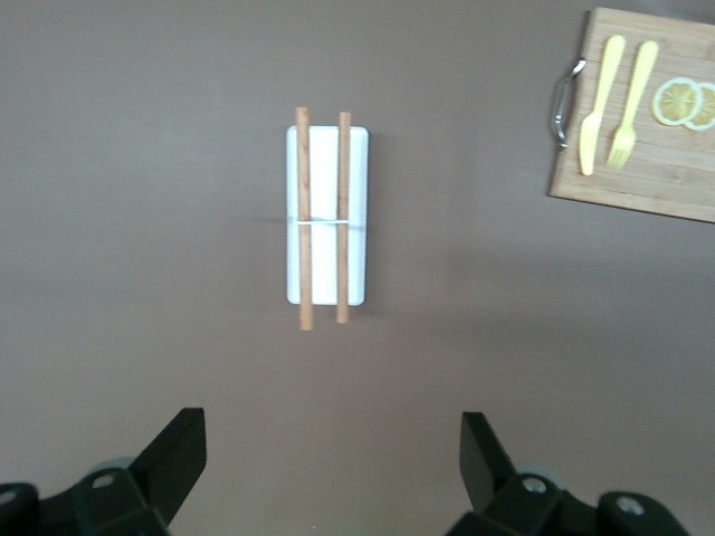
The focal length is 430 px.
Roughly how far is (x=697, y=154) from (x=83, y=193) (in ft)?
2.732

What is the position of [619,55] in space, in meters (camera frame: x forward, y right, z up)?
(0.550, 0.332, 0.279)

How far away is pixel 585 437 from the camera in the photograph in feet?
2.119

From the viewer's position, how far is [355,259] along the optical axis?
59.6 cm

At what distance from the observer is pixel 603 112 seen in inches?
22.11

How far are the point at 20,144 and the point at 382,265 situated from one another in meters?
0.517

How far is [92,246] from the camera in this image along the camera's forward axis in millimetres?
603

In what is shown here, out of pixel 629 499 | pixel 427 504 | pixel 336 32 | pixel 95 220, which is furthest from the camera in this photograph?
pixel 427 504

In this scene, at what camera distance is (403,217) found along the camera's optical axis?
0.598 m

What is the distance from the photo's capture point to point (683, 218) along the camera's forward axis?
594 millimetres

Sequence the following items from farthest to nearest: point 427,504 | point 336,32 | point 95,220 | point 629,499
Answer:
point 427,504, point 95,220, point 336,32, point 629,499

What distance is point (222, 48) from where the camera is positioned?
0.563 m

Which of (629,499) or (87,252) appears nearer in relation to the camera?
(629,499)

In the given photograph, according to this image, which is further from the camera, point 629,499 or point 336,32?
point 336,32

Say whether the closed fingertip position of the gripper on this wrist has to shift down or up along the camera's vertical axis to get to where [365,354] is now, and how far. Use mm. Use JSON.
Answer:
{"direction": "down", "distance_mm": 56}

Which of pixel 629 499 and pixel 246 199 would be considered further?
pixel 246 199

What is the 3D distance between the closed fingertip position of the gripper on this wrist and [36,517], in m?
0.091

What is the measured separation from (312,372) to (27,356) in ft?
1.367

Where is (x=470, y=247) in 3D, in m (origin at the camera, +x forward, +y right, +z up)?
(0.604, 0.153, 0.036)

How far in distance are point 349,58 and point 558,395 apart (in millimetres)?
560

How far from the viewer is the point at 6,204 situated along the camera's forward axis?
1.945 ft

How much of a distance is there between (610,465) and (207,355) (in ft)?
2.059

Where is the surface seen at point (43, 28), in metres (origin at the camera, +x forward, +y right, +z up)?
(0.558, -0.412, 0.317)

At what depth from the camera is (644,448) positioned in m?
0.648

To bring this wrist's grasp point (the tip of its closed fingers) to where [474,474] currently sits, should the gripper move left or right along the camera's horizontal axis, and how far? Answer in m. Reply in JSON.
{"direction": "right", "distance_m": 0.046}

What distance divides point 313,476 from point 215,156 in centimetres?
48.9

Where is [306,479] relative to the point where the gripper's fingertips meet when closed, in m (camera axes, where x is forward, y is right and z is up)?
(0.494, -0.073, -0.254)
